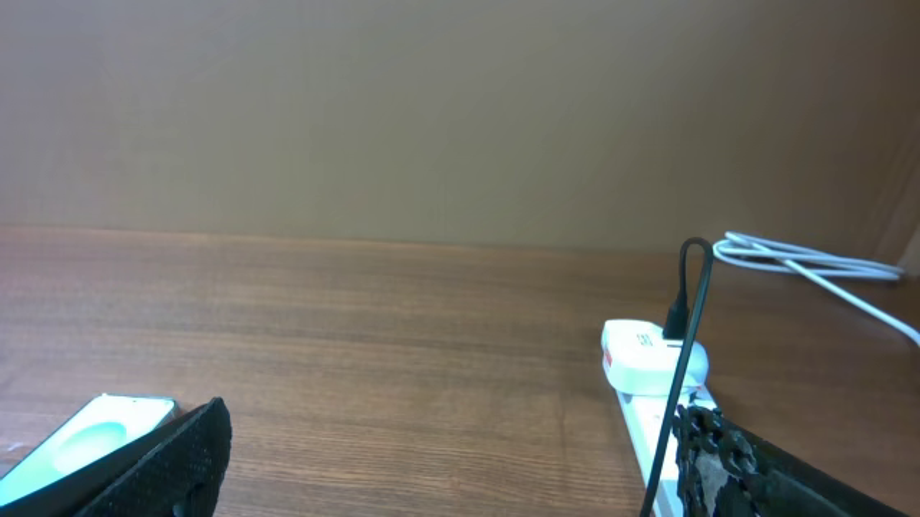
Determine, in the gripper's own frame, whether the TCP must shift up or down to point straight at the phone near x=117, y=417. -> The gripper should go down.
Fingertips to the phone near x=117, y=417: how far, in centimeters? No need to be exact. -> Looks like 35 cm.
